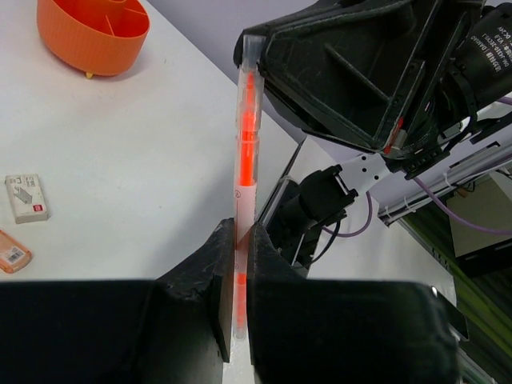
The actual length of the white eraser at 24,187 is close to 0.054 m.
The distance between the camera and the thin orange pen at 250,79 comes out to 0.113 m.
In this image, the depth of the white eraser at 24,187 is roughly 0.350 m.
